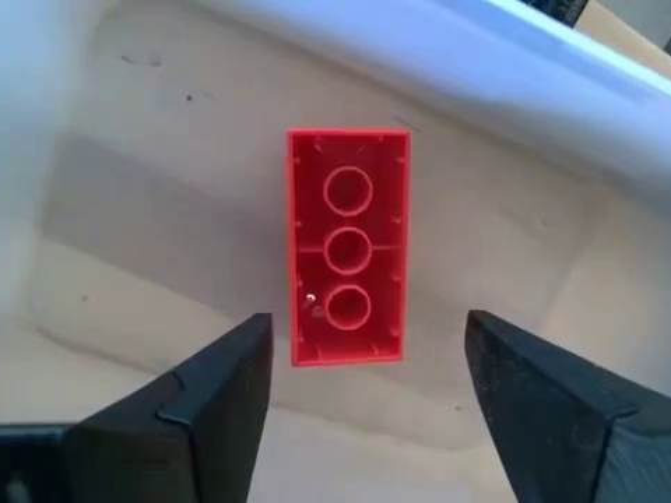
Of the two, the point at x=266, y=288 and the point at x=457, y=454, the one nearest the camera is the point at x=266, y=288.
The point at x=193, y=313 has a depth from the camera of 149mm.
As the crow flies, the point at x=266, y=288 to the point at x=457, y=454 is 101mm.
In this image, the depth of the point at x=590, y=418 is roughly 63mm.
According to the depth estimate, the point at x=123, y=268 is 142mm from the camera.
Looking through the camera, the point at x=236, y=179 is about 141mm away.
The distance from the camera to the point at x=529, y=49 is 86mm.
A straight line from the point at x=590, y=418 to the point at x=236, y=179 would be 113mm long.
